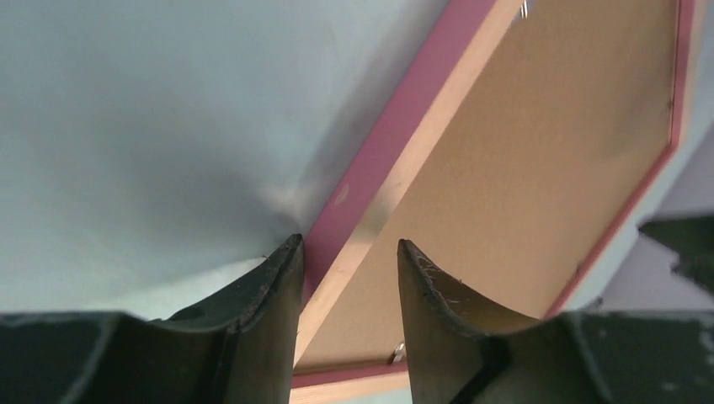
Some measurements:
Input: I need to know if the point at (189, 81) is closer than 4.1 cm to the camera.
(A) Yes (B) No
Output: B
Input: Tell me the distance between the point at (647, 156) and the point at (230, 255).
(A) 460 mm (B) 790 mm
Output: A
